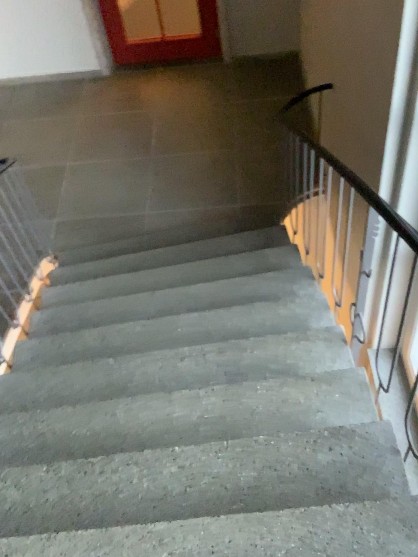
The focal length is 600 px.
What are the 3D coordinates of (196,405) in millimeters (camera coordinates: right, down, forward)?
(-50, 509, 2459)

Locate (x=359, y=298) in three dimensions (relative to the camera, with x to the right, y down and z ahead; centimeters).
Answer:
(75, 10, 299)

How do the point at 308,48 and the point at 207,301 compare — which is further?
the point at 308,48

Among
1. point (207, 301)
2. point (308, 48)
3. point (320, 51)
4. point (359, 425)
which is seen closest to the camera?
point (359, 425)

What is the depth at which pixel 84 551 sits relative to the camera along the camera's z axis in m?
1.85

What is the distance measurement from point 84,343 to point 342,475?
60.6 inches

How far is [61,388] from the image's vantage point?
2732 mm

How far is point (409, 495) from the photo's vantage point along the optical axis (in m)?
1.89

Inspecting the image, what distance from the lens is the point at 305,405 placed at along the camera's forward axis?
238 cm

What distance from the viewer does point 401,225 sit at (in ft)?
7.08

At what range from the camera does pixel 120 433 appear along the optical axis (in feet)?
7.77

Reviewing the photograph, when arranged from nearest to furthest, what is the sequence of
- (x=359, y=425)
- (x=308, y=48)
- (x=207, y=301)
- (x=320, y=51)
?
(x=359, y=425)
(x=207, y=301)
(x=320, y=51)
(x=308, y=48)

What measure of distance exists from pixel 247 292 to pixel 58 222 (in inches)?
77.0

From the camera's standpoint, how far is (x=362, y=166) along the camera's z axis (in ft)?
10.2

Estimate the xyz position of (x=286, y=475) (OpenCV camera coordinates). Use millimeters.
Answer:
(260, 659, 2051)

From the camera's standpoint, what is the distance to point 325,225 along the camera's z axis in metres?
3.12

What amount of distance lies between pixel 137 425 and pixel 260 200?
257cm

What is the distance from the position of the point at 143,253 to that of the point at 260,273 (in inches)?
37.1

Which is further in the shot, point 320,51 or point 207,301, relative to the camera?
point 320,51

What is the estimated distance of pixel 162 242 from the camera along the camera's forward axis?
167 inches

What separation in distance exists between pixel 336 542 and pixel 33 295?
2.23 meters

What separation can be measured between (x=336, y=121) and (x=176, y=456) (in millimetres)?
2288
